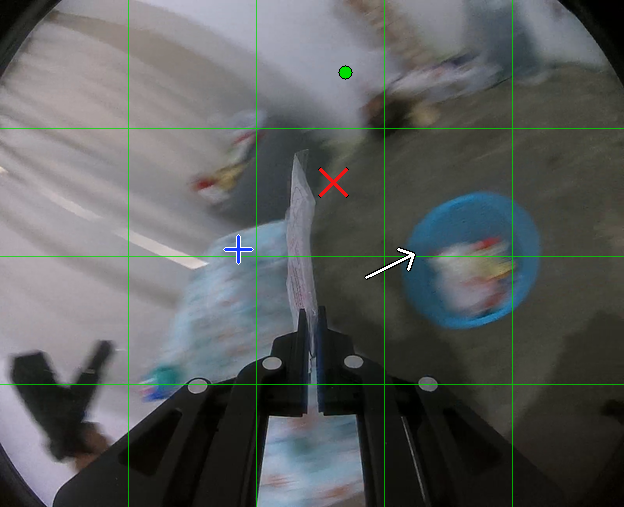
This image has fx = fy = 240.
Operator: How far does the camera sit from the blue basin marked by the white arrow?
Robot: 46.1 centimeters.
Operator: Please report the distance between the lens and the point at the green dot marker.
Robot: 96.3 centimeters.
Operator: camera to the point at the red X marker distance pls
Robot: 116.0 centimeters.
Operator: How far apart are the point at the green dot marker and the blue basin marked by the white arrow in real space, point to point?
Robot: 108.0 centimeters.
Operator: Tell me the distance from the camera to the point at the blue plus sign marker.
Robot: 57.2 centimeters.
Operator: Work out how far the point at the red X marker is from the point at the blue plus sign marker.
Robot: 75.0 centimeters.
